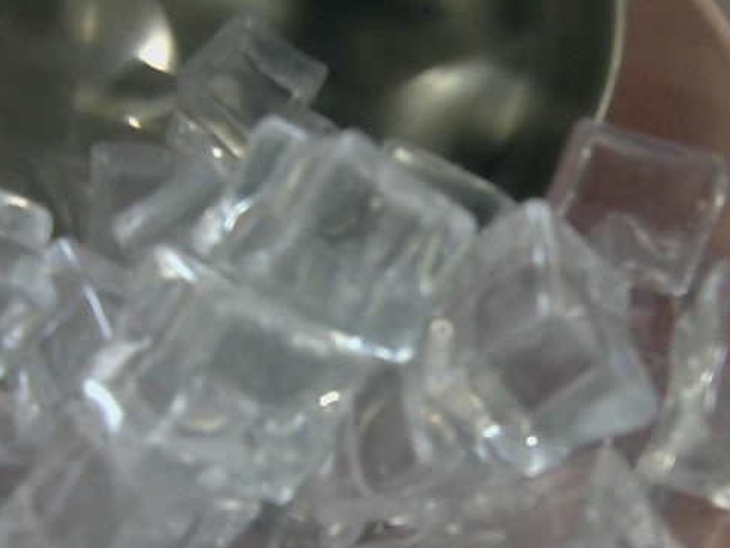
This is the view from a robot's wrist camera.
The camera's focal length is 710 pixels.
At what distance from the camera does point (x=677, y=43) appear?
around 0.137 m
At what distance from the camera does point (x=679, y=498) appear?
around 0.097 m
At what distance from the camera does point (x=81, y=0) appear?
around 0.134 m
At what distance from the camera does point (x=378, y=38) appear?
around 0.154 m
